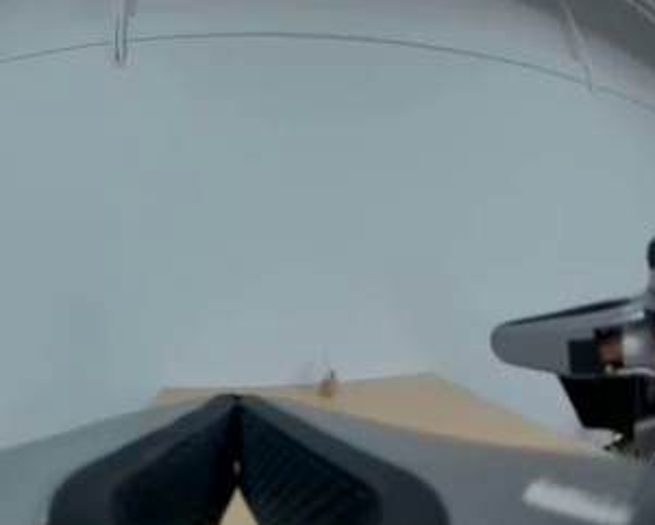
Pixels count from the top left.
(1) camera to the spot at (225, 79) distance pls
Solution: 40.9 in from the camera.
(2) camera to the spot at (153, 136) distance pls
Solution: 37.5 in from the camera.
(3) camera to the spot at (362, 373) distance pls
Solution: 46.1 in from the camera.
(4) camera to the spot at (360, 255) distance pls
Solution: 46.3 in from the camera.
